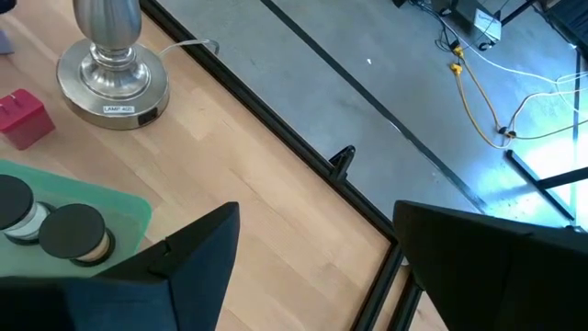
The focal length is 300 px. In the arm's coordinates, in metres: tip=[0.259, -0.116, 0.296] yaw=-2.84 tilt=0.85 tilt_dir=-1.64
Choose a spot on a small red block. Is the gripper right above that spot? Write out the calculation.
Small red block: at (25, 119)
Going straight down, the gripper lands at: (204, 273)
Offset right in the image ≈ -0.211 m
Offset up in the image ≈ 0.141 m
Image right, in the arm's axes = (cos(yaw), sin(yaw)) = (cos(-2.84), sin(-2.84)) = (-0.955, -0.297)
Image up, in the arm's axes = (-sin(yaw), cos(yaw)) = (0.297, -0.955)
Move = offset right × image right + offset up × image up = -0.211 × (-0.955, -0.297) + 0.141 × (0.297, -0.955) = (0.243, -0.072) m
New position = tip + move = (0.259, -0.116) + (0.243, -0.072) = (0.502, -0.188) m
Length of the move = √(0.243² + (-0.072)²) = 0.253 m
Lined up (within 0.02 m)? 0.253 ≥ 0.02, so no
